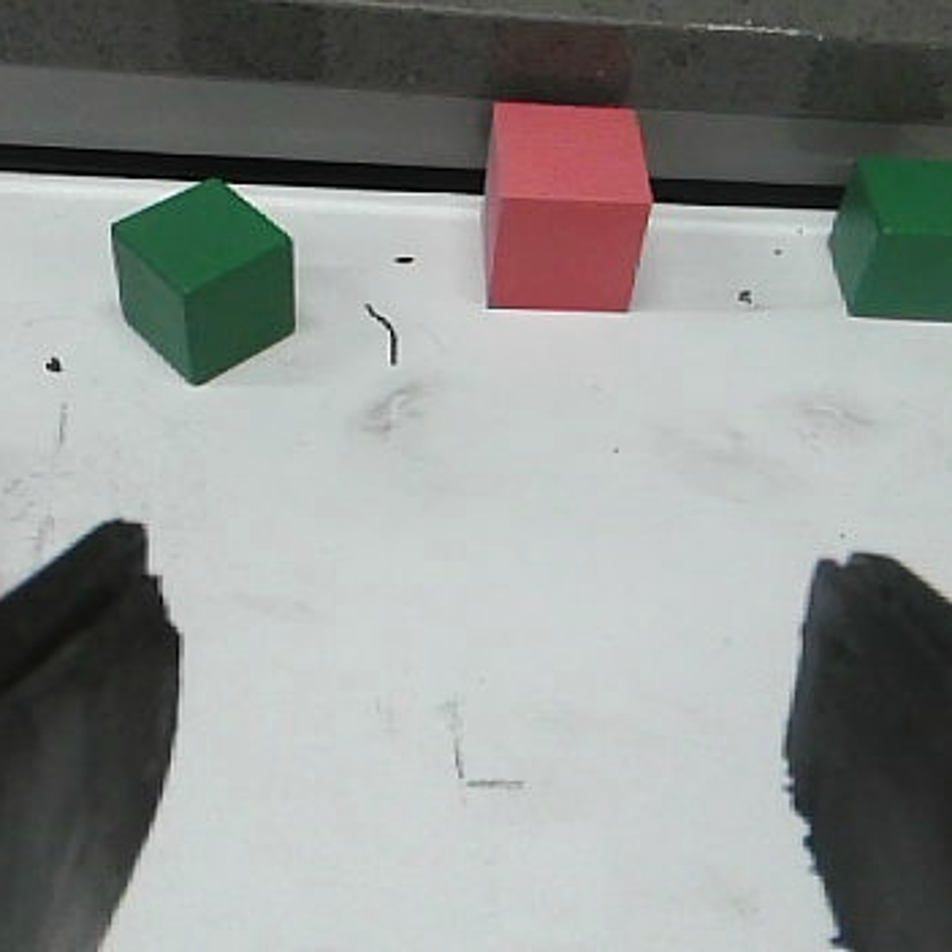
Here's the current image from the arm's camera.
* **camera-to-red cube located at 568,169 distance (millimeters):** 517
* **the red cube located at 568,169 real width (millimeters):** 62
